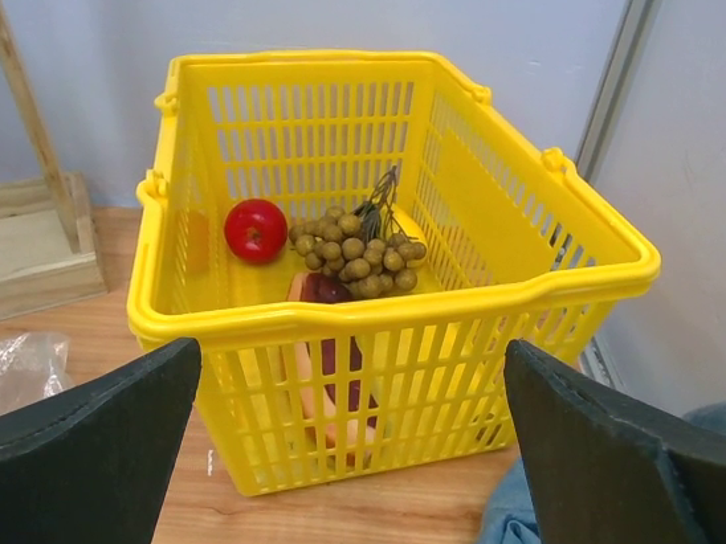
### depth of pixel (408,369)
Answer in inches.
13.1 in

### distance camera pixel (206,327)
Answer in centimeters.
25.3 cm

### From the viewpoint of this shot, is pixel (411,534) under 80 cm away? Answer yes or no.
Yes

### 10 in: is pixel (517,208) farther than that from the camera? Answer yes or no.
Yes

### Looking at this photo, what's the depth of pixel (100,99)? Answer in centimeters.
70.3 cm

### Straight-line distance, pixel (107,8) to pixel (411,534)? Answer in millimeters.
677 mm

